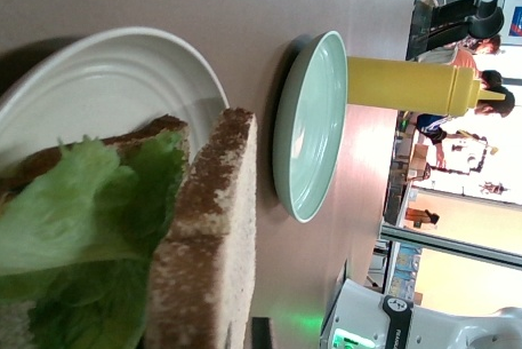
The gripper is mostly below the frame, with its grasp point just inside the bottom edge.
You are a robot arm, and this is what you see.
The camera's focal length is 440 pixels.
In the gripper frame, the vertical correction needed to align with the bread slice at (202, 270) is 4.5 centimeters up.
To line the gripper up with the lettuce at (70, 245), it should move 4.8 centimeters to the left and 3.9 centimeters up.
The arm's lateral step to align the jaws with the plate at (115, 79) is 4.8 centimeters to the left.
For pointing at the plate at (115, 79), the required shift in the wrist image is up.
